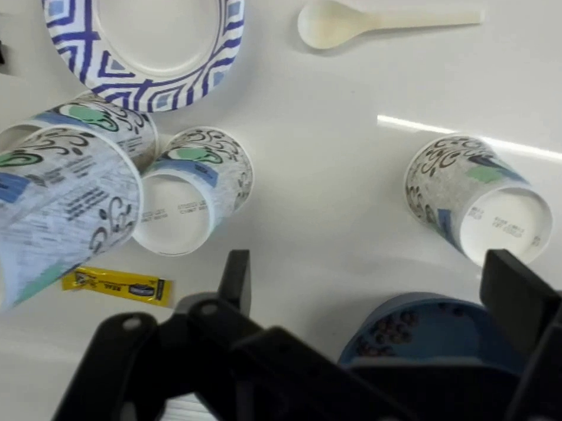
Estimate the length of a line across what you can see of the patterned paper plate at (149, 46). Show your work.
Actual size ≈ 13.7 cm
Edges: (59, 54), (236, 54)
Size in pixels = 236 - 59 = 177 px
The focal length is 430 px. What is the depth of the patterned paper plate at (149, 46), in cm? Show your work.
Distance = focal length × actual size / size in pixels = 430 × 13.7 / 177 = 33.3 cm
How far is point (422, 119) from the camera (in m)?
0.372
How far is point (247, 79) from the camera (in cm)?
36.8
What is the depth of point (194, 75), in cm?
35.2
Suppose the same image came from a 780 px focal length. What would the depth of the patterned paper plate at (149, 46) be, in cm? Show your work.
Distance = focal length × actual size / size in pixels = 780 × 13.7 / 177 = 60.4 cm
